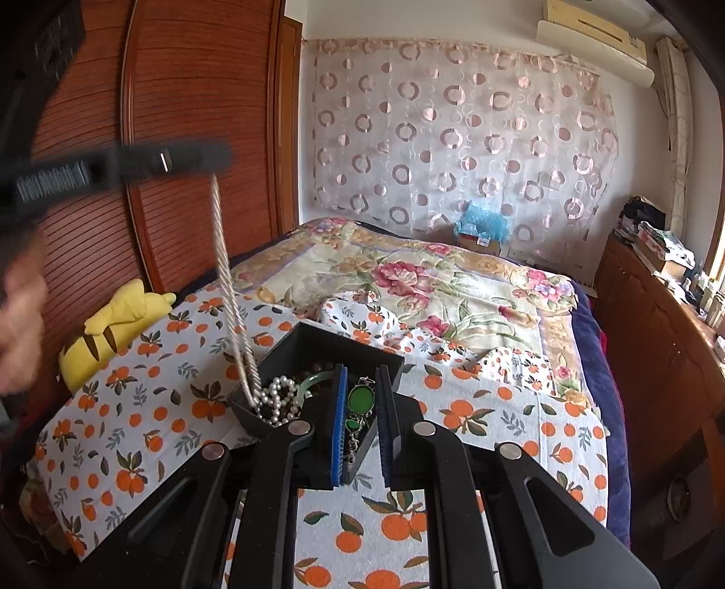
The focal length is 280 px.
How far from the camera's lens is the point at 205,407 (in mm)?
271

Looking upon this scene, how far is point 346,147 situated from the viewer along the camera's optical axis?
188.1 centimetres

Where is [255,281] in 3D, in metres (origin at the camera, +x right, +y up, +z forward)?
(-0.365, 0.083, 0.919)

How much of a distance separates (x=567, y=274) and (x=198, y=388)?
220.4 centimetres

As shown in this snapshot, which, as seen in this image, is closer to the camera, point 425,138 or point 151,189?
point 151,189

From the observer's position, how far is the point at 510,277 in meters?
1.121

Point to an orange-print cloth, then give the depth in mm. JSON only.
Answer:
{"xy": [135, 431], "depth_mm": 225}

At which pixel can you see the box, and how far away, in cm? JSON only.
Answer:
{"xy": [290, 345], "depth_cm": 30.5}

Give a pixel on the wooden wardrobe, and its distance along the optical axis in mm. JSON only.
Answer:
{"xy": [182, 113], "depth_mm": 634}

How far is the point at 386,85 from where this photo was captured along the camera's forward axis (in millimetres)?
1511

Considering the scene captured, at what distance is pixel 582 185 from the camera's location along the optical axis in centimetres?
129.7

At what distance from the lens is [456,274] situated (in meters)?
1.142

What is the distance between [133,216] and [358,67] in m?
1.828

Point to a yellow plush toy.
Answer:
(113, 326)

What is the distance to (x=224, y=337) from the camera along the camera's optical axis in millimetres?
369

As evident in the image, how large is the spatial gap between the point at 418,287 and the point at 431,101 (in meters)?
1.403

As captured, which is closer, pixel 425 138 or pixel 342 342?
pixel 342 342

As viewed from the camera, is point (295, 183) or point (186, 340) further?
point (295, 183)

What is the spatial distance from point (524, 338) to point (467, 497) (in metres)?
0.921

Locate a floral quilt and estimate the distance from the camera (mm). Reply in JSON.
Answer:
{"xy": [408, 281], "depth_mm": 1077}

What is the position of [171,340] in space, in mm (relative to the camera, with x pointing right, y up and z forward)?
(-289, -53, 354)

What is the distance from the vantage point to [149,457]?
20.4 cm

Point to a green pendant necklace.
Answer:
[359,401]
